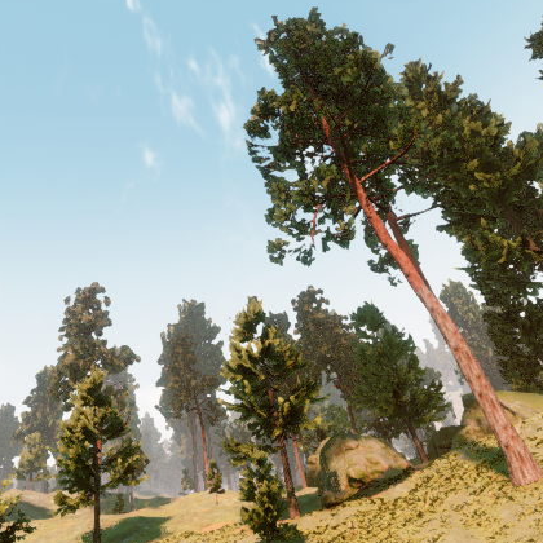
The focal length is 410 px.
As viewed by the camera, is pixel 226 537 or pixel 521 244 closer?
pixel 226 537

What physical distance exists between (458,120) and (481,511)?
145 feet

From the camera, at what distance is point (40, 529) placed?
146ft

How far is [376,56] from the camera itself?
3817cm

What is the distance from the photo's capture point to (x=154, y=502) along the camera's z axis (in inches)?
2879

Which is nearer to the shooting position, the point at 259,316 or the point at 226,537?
the point at 226,537

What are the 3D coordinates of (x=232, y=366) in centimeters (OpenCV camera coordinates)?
(-329, 744, 3521)

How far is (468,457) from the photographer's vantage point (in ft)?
104

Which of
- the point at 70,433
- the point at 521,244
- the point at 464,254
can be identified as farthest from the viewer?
the point at 464,254

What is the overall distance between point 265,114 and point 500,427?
27.3m

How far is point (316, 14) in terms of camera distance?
4503 centimetres

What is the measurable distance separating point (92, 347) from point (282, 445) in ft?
147

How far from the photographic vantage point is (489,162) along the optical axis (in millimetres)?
46125

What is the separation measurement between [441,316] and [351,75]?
22209 millimetres

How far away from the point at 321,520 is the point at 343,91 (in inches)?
1409

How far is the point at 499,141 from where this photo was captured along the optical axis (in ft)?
165

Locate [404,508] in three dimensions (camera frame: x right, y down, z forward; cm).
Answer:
(816, 1434, 2796)

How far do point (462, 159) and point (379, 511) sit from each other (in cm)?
3903

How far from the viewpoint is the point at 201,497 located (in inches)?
2528

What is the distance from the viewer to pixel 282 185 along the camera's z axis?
33.3m

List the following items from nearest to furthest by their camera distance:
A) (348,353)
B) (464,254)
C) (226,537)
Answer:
(226,537) → (464,254) → (348,353)

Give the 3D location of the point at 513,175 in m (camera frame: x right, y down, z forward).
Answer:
(28.84, -11.85, 48.75)

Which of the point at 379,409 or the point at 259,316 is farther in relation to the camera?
the point at 379,409
